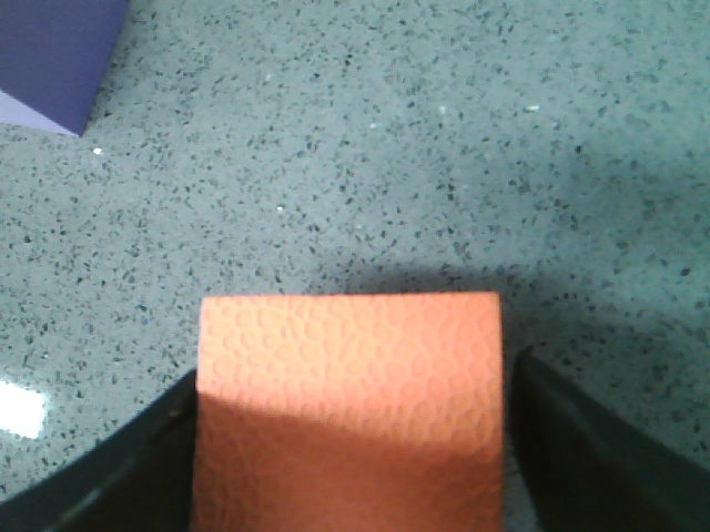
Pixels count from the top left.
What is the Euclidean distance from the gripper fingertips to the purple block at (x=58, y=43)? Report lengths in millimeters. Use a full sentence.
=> The purple block at (x=58, y=43) lies roughly 167 mm from the fingertips.
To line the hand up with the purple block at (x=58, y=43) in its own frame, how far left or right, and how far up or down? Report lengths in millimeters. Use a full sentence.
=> Move the gripper 106 mm to the left and 72 mm up.
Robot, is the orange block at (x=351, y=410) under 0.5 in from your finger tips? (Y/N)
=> N
